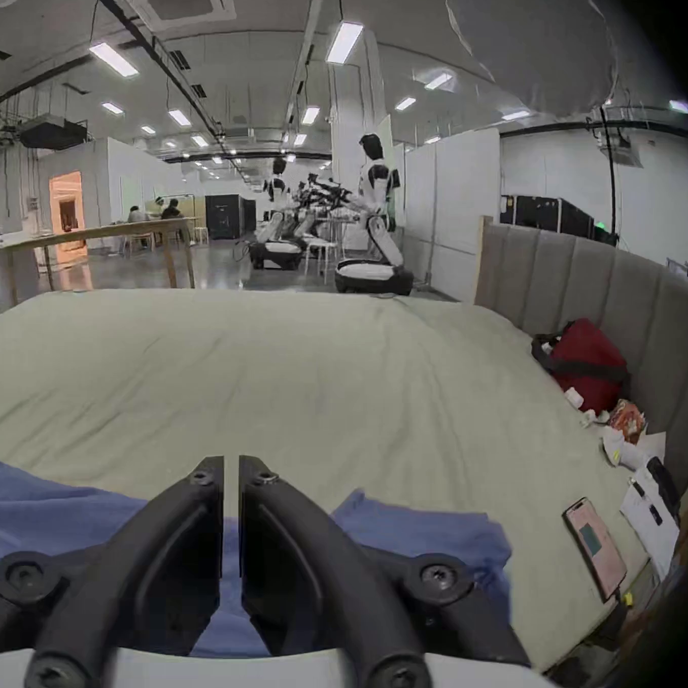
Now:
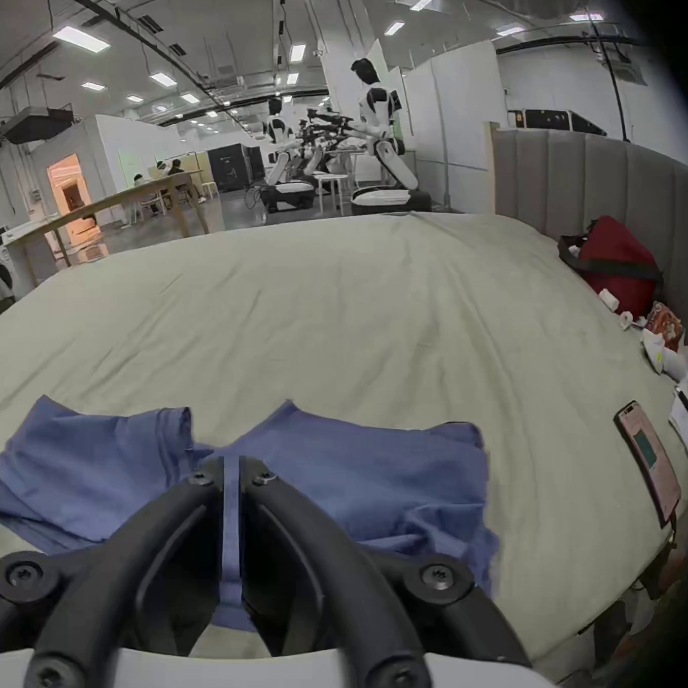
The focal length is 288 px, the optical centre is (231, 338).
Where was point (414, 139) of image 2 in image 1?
[406, 216]
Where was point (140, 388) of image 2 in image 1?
[121, 455]
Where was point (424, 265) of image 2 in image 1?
[401, 359]
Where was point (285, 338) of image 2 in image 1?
[265, 425]
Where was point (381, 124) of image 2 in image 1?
[377, 201]
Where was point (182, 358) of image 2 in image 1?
[164, 431]
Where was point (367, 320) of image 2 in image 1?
[343, 416]
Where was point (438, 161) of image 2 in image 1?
[425, 240]
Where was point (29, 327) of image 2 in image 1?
[6, 351]
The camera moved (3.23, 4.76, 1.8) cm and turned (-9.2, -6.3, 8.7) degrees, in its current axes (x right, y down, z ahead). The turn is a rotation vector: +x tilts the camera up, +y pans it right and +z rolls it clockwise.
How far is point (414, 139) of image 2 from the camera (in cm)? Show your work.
Same point in image 1: (406, 216)
Lens distortion: too large to triangulate
Depth ≈ 256.6 cm
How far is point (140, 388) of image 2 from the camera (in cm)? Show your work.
Same point in image 1: (121, 455)
Lens distortion: too large to triangulate
Depth ≈ 34.9 cm
